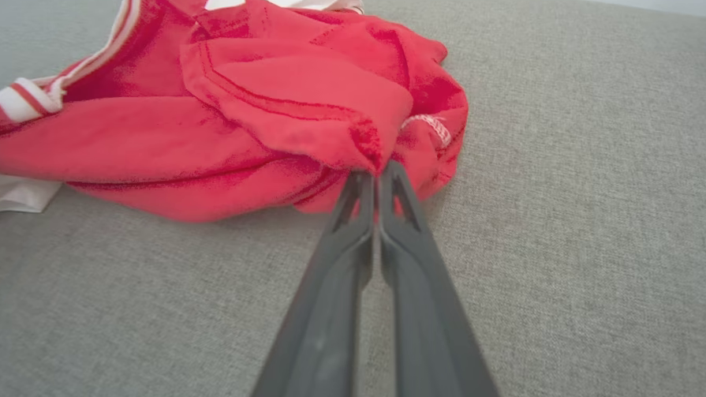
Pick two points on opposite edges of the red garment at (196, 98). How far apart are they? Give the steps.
True span ≈ 21.9 cm
Endpoints: (0, 91), (467, 110)
Span in the image = √((467 - 0)² + (110 - 91)²) = 467 px
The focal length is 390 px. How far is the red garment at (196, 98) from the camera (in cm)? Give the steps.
Depth = focal length · true span / span in the image = 390 · 21.9 / 467 = 18.3 cm
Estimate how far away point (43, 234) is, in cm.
18.7
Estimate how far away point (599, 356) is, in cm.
13.9
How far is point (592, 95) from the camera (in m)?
0.236
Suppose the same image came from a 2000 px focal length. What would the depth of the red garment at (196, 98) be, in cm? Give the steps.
Depth = focal length · true span / span in the image = 2000 · 21.9 / 467 = 93.8 cm
